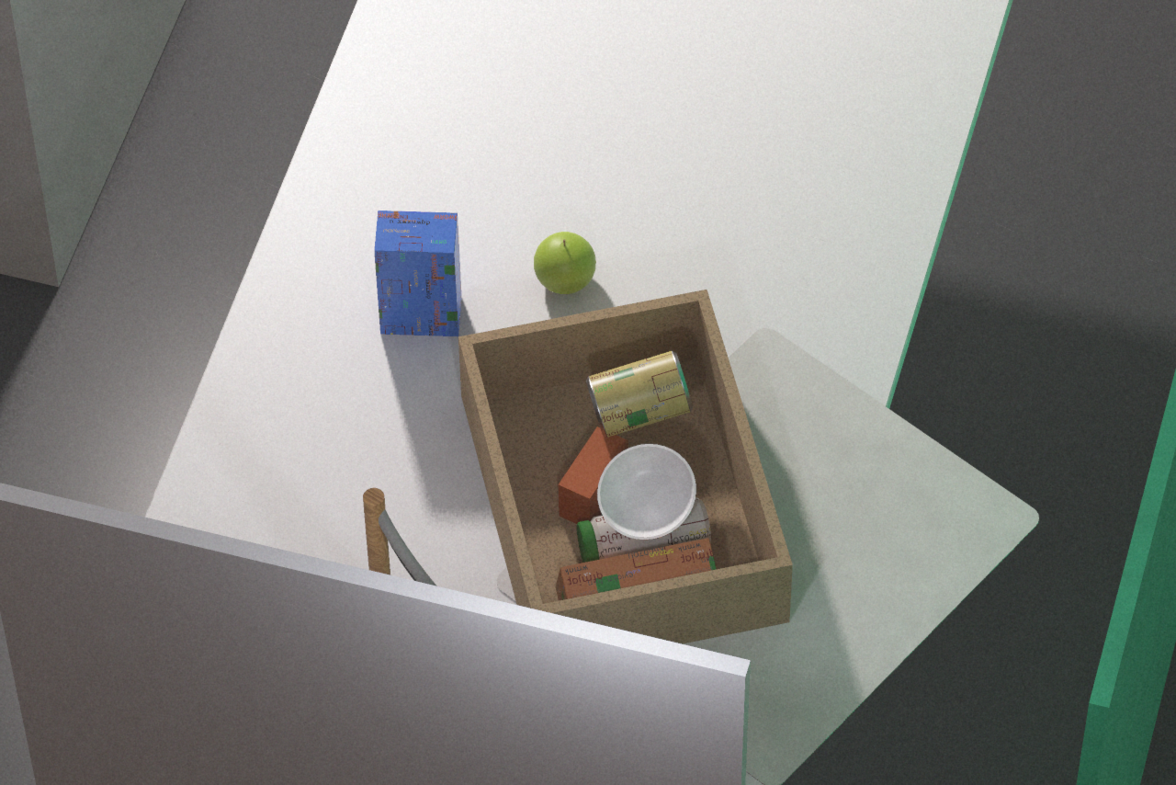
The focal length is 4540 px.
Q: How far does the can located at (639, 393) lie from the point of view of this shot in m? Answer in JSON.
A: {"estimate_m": 5.23}
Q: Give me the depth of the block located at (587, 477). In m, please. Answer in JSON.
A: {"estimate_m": 5.25}
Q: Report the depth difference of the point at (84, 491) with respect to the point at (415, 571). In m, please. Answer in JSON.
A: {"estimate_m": 1.34}
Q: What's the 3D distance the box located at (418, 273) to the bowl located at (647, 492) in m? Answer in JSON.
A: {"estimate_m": 0.39}
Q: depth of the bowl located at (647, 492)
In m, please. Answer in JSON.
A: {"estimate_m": 5.23}
